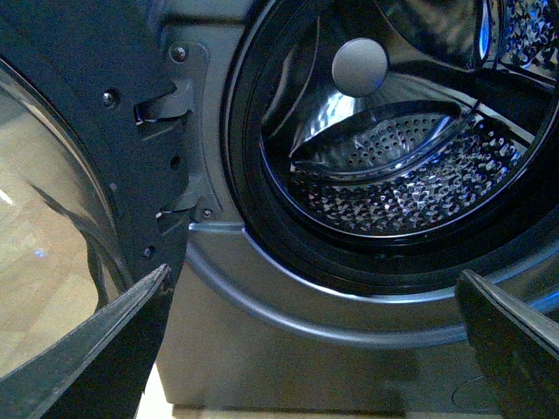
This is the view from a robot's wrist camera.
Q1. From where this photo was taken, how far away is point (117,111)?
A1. 213 millimeters.

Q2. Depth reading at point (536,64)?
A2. 579 millimeters.

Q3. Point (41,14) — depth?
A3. 163 millimeters.

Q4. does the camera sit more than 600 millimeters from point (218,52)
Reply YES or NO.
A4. NO.

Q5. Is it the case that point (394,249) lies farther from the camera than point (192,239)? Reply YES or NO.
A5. YES.

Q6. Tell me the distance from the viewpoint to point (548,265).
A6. 388 millimeters.

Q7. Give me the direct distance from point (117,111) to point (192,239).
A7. 178 millimeters.

